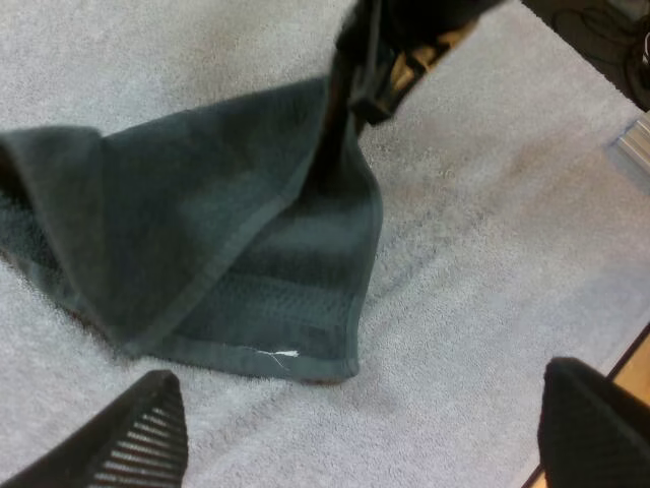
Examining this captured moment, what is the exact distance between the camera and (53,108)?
0.427 metres

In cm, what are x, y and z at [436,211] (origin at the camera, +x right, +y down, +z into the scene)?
(7.5, -3.3, 47.7)

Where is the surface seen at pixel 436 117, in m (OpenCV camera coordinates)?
(0.083, -0.117, 0.526)

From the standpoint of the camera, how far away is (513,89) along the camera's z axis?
57.1 cm

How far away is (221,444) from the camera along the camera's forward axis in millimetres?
351

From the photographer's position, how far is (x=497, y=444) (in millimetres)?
399

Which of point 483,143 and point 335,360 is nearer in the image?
point 335,360

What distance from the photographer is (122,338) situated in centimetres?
36.4

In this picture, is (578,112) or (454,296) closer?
(454,296)

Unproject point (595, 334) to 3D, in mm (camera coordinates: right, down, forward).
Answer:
(191, 59, 463)

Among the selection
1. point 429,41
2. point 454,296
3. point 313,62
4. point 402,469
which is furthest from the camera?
point 313,62

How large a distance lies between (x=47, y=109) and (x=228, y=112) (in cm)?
12.2

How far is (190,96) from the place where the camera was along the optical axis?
467 millimetres

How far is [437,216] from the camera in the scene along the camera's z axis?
18.69 inches

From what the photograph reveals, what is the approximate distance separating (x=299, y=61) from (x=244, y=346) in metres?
0.255

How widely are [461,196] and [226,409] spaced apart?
24.8 cm

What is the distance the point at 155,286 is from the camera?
384mm

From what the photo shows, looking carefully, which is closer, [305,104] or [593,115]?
[305,104]

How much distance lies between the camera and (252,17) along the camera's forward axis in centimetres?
52.5

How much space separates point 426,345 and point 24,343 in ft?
0.803

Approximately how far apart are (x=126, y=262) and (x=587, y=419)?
344mm

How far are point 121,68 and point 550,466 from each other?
1.462ft

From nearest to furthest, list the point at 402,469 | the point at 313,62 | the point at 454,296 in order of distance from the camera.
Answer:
the point at 402,469 < the point at 454,296 < the point at 313,62
